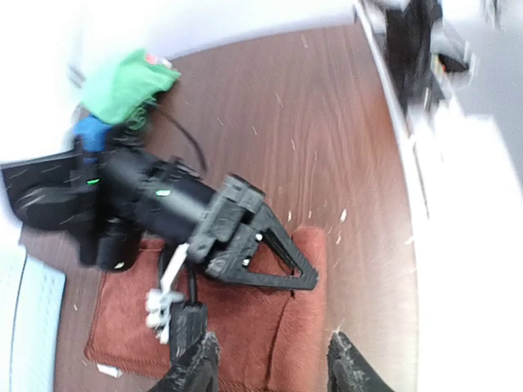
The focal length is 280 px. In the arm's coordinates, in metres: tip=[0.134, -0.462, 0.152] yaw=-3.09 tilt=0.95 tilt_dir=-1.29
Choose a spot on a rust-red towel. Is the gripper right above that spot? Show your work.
Rust-red towel: at (267, 330)
Where the gripper would land: (321, 341)
Error right in the image ≈ -0.044 m
Error up in the image ≈ 0.011 m
Image right, in the arm's axes = (cos(yaw), sin(yaw)) = (cos(-3.09), sin(-3.09)) = (-0.999, -0.052)
Image up, in the arm's axes = (-sin(yaw), cos(yaw)) = (0.052, -0.999)
Move = error right × image right + error up × image up = -0.044 × (-0.999, -0.052) + 0.011 × (0.052, -0.999) = (0.045, -0.009) m
New position = tip + move = (0.134, -0.462) + (0.045, -0.009) = (0.179, -0.471) m
Distance to move = √(0.045² + (-0.009)²) = 0.046 m
Lined up (within 0.02 m)? 0.046 ≥ 0.02, so no
